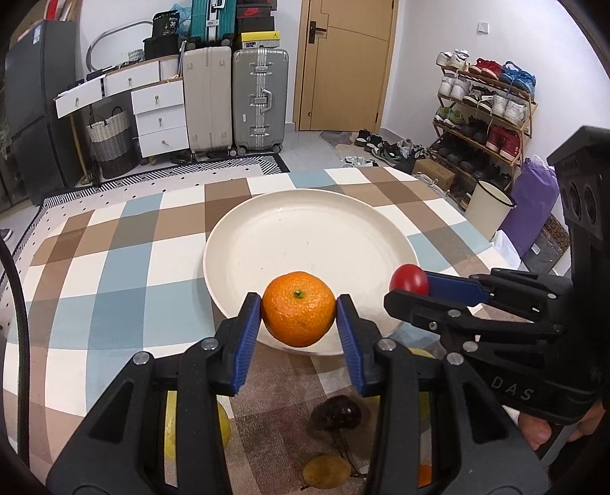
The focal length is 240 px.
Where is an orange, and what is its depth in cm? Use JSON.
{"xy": [298, 314], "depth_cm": 10.7}
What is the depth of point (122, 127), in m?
1.10
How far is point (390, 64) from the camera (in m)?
1.70
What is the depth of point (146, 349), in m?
0.14
